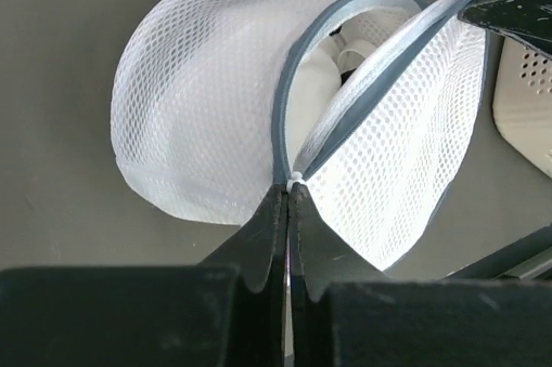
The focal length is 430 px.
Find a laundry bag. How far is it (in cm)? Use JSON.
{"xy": [232, 104], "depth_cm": 18.5}
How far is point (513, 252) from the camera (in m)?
0.471
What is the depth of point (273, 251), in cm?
8.8
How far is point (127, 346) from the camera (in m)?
0.031
